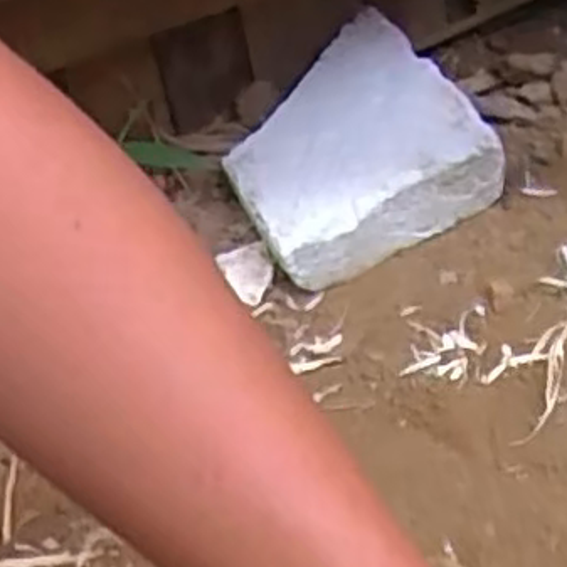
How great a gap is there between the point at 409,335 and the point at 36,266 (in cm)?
52.5

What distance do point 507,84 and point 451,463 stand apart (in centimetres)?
41.9

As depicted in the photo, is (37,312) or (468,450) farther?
(468,450)

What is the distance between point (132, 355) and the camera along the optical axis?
0.275 metres

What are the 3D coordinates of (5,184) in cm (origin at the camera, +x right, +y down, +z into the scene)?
(-6.9, -2.5, 26.7)

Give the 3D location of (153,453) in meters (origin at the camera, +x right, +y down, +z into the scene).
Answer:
(-0.033, 0.043, 0.274)

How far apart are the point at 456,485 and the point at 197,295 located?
421 mm

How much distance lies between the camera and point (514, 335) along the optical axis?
73.4 cm

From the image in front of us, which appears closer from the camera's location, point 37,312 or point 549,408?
point 37,312

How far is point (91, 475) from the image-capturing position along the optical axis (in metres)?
0.283

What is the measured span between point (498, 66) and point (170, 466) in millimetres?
766

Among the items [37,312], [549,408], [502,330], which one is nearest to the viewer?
[37,312]

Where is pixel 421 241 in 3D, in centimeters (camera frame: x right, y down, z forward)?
(11.1, -3.4, 84.4)

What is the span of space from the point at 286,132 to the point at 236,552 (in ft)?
2.055

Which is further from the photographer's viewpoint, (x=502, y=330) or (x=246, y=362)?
(x=502, y=330)

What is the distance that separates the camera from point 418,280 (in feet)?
2.681

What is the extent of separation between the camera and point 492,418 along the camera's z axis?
0.690 meters

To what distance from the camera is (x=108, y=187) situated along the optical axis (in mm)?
279

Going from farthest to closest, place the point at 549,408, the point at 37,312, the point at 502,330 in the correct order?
the point at 502,330
the point at 549,408
the point at 37,312

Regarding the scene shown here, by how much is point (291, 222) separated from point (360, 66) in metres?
0.164

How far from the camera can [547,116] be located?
925 mm

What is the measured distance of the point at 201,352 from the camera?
0.279 m

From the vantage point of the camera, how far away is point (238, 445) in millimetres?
273
